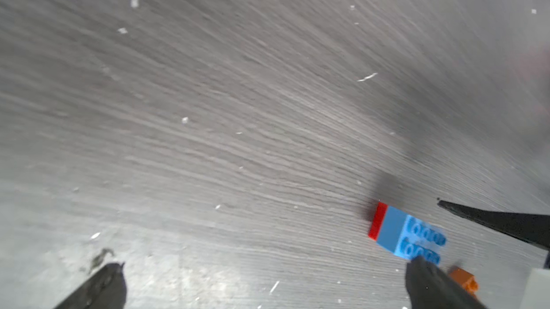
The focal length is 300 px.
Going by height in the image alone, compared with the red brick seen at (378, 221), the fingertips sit lower.
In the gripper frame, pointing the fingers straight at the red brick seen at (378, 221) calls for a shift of 10.2 centimetres to the right and 11.1 centimetres down.
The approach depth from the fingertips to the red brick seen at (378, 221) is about 13.2 centimetres.
